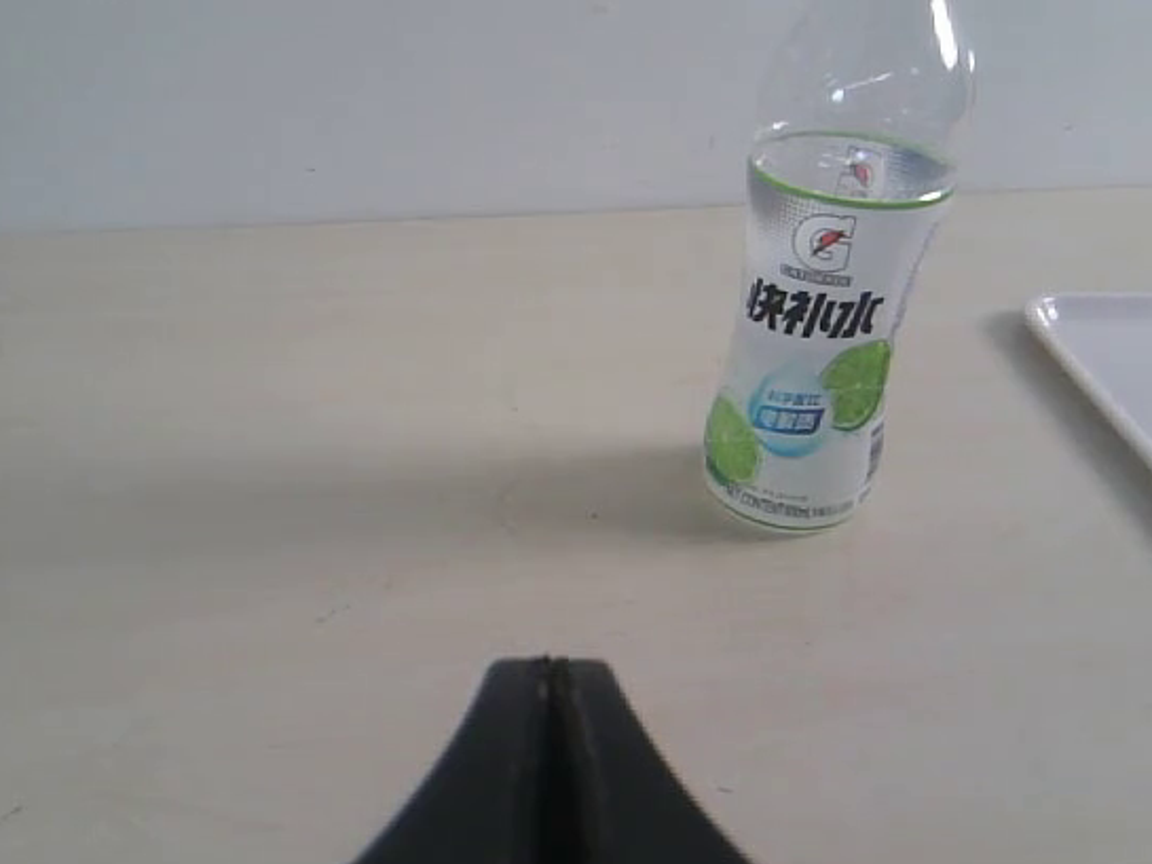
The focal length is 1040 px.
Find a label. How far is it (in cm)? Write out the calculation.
Pixel: (797, 412)
Edges: (736, 330), (890, 356)
Apparent size = √((890 - 736)² + (356 - 330)²) = 156 px
Physical size ≈ 5.5 cm
Distance = focal length × physical size / apparent size = 1040 × 5.5 / 156 = 36.7 cm
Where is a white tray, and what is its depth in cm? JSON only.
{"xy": [1146, 353], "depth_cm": 53.4}
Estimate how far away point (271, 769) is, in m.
0.315
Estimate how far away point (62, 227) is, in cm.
61.7
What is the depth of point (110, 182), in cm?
60.6
